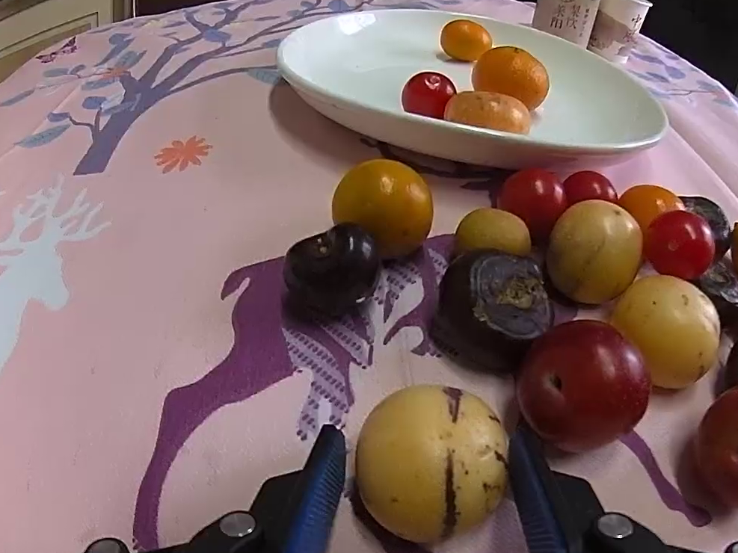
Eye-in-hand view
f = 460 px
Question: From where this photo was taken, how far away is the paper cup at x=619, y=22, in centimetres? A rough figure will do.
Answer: It's 39cm away.

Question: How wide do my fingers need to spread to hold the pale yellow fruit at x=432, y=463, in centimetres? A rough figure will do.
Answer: Just about 4cm.

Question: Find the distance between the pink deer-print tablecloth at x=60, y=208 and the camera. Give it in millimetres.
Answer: Maybe 176mm.

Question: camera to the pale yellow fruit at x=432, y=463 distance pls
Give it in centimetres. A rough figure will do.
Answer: The pale yellow fruit at x=432, y=463 sits about 10cm away.

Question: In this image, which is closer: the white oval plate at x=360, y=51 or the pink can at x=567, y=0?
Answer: That's the white oval plate.

